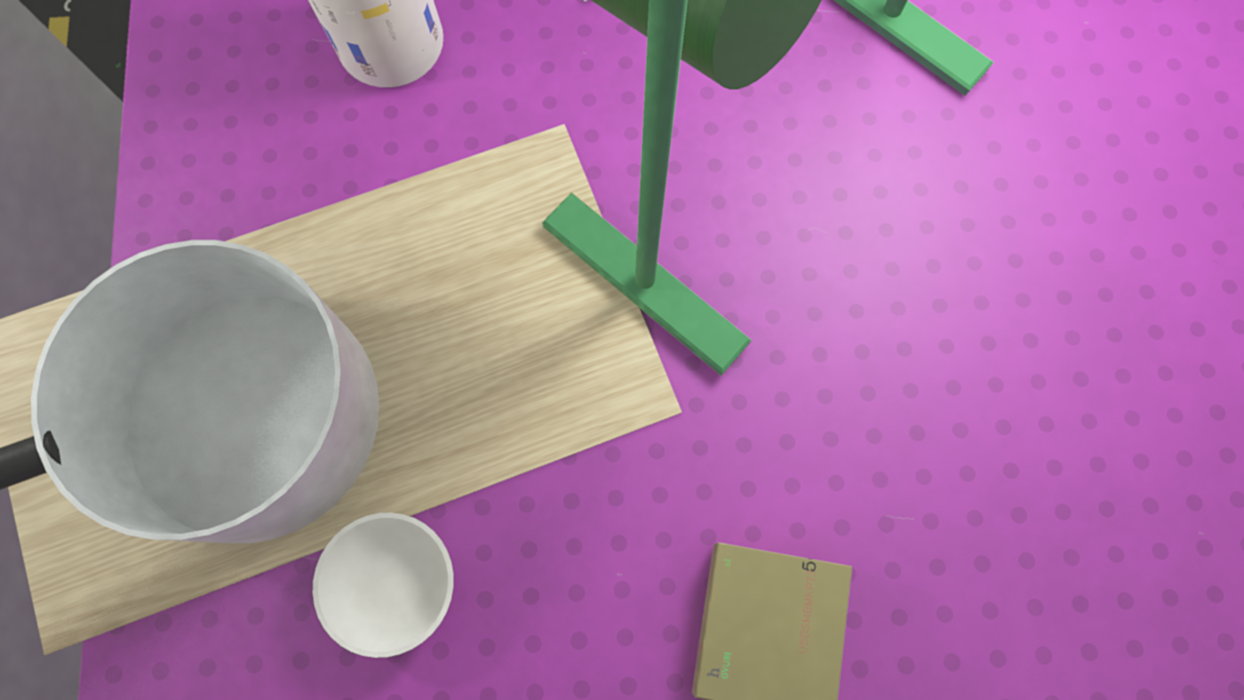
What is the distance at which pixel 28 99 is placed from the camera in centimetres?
112.1

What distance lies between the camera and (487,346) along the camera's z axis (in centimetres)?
60.9

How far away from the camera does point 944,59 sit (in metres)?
0.651

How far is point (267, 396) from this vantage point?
0.596 meters

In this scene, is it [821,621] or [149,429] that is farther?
[149,429]

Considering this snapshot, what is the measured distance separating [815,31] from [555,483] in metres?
0.380

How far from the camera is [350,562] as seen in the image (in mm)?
566

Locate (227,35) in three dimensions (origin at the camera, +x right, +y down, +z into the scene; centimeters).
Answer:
(-29.0, -23.1, 67.0)

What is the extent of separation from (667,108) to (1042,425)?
14.55 inches

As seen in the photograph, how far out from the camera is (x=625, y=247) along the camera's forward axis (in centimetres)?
61.4

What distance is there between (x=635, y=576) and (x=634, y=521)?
0.112ft

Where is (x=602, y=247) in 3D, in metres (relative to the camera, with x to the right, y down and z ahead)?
(-0.013, -0.069, 0.614)

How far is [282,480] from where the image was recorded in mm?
582

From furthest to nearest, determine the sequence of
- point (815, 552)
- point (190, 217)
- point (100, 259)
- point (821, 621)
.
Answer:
1. point (100, 259)
2. point (190, 217)
3. point (815, 552)
4. point (821, 621)

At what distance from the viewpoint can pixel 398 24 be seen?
59.3 centimetres

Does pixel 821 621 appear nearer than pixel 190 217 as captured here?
Yes

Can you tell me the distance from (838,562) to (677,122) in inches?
12.70

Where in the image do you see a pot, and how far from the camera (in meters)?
[199, 399], 0.595 meters
